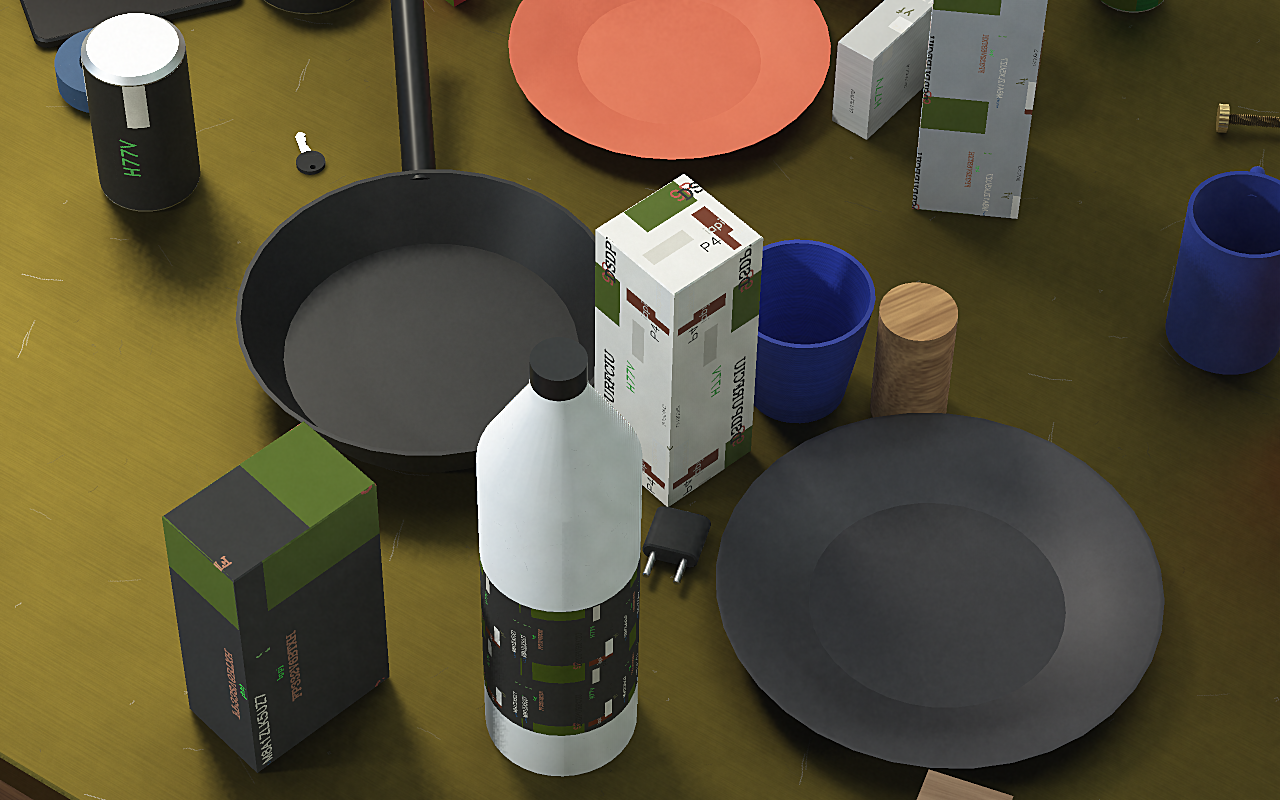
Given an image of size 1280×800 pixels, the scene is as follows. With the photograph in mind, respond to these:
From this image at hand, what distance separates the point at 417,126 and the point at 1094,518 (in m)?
0.512

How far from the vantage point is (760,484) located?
209.6cm

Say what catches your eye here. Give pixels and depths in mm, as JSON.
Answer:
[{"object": "mug", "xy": [1228, 275], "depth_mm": 2123}, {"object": "cup", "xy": [815, 315], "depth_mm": 2174}]

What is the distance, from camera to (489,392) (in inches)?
85.26

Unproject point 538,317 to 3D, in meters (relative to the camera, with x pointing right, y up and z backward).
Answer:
(-0.065, 0.052, -2.207)

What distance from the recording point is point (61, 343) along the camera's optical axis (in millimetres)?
2193

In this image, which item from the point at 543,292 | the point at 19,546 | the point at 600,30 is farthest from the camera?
the point at 600,30

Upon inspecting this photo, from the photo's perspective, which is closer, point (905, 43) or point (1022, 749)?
point (1022, 749)

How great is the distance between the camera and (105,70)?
2180 mm

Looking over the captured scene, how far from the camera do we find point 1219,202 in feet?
7.118

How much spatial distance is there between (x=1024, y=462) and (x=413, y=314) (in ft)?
1.312

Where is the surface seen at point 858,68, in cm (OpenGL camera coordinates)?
(14.3, 21.8, -227.9)

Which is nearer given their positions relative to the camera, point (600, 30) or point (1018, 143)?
point (1018, 143)

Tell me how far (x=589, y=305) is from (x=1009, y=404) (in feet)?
0.889

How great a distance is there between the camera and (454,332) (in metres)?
2.198

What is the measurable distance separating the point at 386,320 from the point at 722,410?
0.248m

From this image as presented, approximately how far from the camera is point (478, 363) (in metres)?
2.181

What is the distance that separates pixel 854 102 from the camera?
230.3 cm
